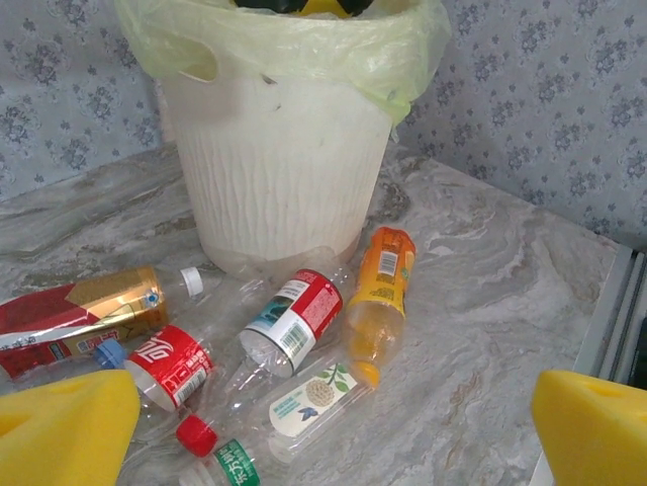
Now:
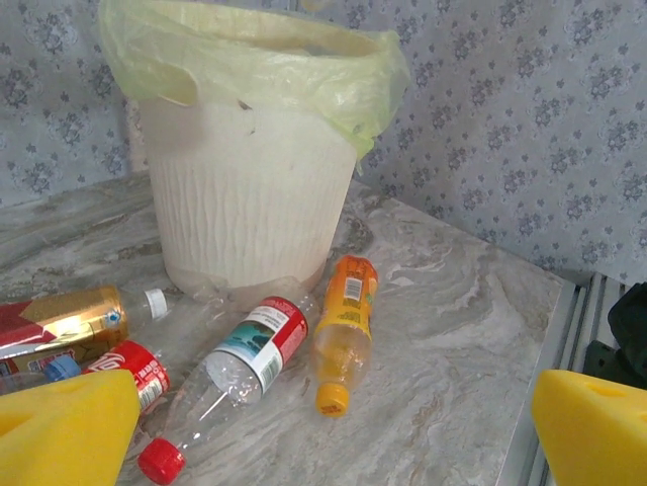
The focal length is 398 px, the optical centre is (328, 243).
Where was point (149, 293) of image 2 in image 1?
[184, 271]
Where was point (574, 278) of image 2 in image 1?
[631, 243]
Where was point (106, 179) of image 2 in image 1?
[139, 151]
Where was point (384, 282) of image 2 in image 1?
[422, 252]
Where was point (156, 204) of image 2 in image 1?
[186, 181]
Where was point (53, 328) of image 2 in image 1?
[96, 310]
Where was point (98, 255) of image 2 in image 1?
[136, 231]
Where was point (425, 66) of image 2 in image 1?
[468, 10]
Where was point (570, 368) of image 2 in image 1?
[622, 342]
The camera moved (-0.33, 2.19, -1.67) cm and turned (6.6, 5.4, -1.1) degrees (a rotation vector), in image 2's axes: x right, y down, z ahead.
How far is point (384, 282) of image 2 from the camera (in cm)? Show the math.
Match in image 1: (422, 252)
Lens distortion: small
Corrected for the turn = (422, 252) rotated by (-6.6, -5.4, 1.1) degrees = (383, 299)
Shift in y = 299 - 282 = 17 px
Pixels from centre = 299 - 243 = 56 px
Depth = (focal length * move down - pixels from centre * move ahead) / shift = (398 * 2.19 - 56 * (-1.67)) / 17 = (871.62 - (-93.52)) / 17 = 965.14 / 17 = 56.8 cm
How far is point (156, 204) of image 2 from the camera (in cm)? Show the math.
Match in image 1: (186, 181)
Lens distortion: small
Corrected for the turn = (186, 181) rotated by (-6.6, -5.4, 1.1) degrees = (145, 223)
Shift in y = 223 - 204 = 19 px
Pixels from centre = 223 - 243 = -20 px
Depth = (focal length * move down - pixels from centre * move ahead) / shift = (398 * 2.19 - (-20) * (-1.67)) / 19 = (871.62 - 33.4) / 19 = 838.22 / 19 = 44.1 cm
